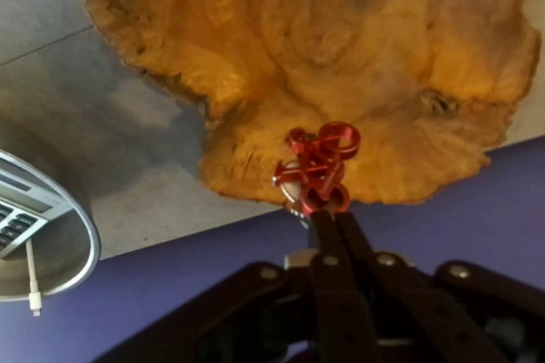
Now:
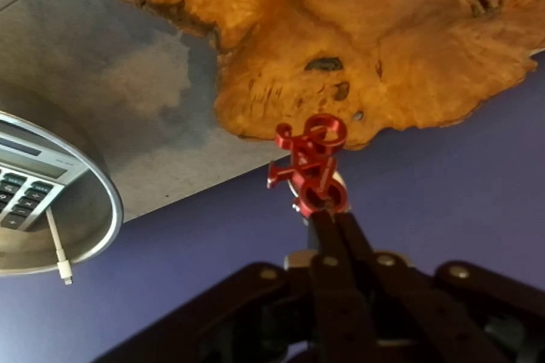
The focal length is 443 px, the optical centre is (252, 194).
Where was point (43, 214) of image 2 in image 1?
[23, 244]
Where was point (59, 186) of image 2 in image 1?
[42, 220]
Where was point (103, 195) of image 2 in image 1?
[82, 233]
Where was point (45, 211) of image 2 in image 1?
[24, 242]
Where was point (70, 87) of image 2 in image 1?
[68, 131]
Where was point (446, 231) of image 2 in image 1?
hidden
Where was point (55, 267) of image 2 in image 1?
[26, 297]
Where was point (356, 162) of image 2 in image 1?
hidden
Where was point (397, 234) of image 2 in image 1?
hidden
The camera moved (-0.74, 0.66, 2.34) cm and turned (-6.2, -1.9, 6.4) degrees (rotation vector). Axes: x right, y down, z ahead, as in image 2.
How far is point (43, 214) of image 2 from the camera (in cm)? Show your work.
Match in image 1: (23, 244)
Lens distortion: small
Without the rotation = (23, 244) rotated by (6.2, 1.9, -6.4) degrees = (47, 219)
Shift in y = 219 - 214 = 5 px, too small to triangulate
Depth by eye ≈ 37.6 cm
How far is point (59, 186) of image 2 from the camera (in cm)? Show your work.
Match in image 1: (42, 220)
Lens distortion: small
Without the rotation = (42, 220) rotated by (6.2, 1.9, -6.4) degrees = (62, 194)
Shift in y = 194 - 186 = 8 px, too small to triangulate
Depth by eye ≈ 32.7 cm
